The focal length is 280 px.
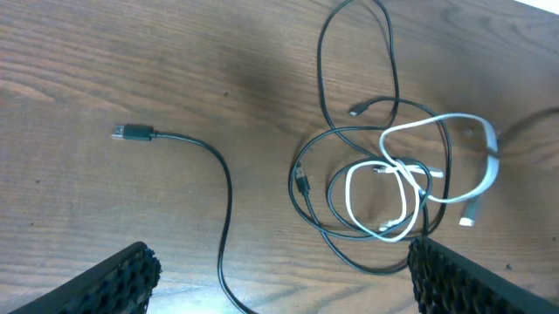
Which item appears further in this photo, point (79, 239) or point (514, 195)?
point (514, 195)

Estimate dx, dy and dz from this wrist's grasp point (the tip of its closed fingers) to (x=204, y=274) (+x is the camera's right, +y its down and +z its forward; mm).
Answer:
(-80, 89, 199)

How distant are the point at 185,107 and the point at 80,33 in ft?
0.47

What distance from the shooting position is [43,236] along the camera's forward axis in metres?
0.26

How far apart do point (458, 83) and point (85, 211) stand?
549 mm

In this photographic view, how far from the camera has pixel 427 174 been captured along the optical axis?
0.40 m

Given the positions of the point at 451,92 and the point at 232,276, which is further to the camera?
the point at 451,92

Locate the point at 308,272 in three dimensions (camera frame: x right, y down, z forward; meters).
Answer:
(0.031, 0.132, 0.324)

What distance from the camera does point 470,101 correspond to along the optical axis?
1.509 ft

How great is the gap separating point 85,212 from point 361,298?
0.32 meters

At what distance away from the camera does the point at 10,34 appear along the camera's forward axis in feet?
0.97

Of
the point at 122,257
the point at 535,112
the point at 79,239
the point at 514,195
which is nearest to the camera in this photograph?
the point at 122,257

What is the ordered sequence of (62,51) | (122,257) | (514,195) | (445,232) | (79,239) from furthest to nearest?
(514,195) → (445,232) → (62,51) → (79,239) → (122,257)

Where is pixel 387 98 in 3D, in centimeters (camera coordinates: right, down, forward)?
(15.4, -8.6, 41.3)

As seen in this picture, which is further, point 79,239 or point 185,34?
point 185,34

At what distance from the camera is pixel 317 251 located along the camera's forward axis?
0.33 meters

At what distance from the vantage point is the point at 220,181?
1.053 feet

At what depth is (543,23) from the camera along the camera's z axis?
1.862ft

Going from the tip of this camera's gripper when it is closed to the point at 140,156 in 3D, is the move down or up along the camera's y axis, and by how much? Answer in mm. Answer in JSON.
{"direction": "up", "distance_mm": 34}

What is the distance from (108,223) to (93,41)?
0.674 feet

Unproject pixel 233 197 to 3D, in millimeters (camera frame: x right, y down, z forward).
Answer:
(-55, 46, 321)

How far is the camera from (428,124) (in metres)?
0.42

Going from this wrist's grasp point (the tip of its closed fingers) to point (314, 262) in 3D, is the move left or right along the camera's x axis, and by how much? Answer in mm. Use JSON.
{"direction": "right", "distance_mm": 38}

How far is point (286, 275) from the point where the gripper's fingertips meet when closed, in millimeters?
243

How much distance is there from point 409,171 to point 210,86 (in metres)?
0.28

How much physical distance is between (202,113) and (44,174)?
166 millimetres

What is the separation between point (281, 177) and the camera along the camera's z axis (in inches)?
13.46
